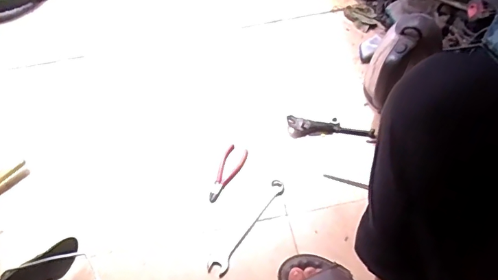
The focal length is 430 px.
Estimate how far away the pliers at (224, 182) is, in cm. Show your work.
Opposite edges: (235, 145), (208, 199)
Actual size across the view ≈ 13.2 cm
Size in the image = sqrt((235 - 208)^2 + (199 - 145)^2) = 60 px
Distance from the camera = focal length * actual size / size in the image = 430 * 13.2 / 60 = 94.6 cm
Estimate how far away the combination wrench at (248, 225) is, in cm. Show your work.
Opposite edges: (275, 179), (209, 273)
Actual size across the view ≈ 23.8 cm
Size in the image = sqrt((275 - 209)^2 + (273 - 179)^2) = 115 px
Distance from the camera = focal length * actual size / size in the image = 430 * 23.8 / 115 = 89.0 cm
